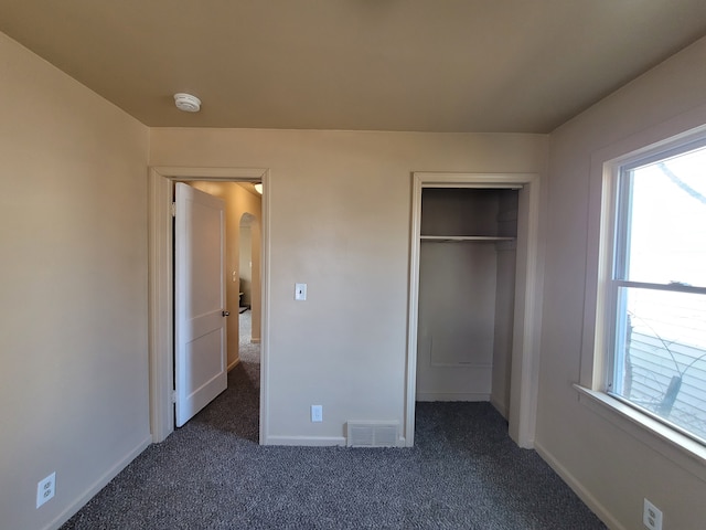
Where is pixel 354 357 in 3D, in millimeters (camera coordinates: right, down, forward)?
(12, 693, 2145)

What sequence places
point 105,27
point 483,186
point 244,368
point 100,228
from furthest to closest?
point 244,368 → point 483,186 → point 100,228 → point 105,27

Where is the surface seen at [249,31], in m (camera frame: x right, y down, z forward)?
(-0.42, -0.96, 1.17)

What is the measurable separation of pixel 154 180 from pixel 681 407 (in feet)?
10.8

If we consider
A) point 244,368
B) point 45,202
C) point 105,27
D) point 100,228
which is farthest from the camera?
point 244,368

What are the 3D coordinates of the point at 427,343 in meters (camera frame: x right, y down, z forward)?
(0.76, 0.80, 2.91)

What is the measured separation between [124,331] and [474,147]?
275cm

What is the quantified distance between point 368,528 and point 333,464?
0.51 m

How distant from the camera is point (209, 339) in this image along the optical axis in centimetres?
270

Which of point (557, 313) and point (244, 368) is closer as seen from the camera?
point (557, 313)

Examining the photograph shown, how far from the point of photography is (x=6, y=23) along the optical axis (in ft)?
3.76

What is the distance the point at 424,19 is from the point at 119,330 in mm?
2380

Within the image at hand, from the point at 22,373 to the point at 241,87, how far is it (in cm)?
173

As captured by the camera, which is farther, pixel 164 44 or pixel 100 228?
pixel 100 228

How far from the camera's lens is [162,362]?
2.17 metres

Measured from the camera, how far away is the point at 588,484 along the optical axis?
1.67 meters

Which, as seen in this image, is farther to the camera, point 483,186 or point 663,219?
point 483,186

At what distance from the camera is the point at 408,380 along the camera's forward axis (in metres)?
2.12

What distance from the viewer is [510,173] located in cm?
210

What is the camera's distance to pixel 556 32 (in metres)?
1.14

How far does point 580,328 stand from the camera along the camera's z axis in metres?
1.76

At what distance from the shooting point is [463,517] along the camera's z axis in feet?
5.18

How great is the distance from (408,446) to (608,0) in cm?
261
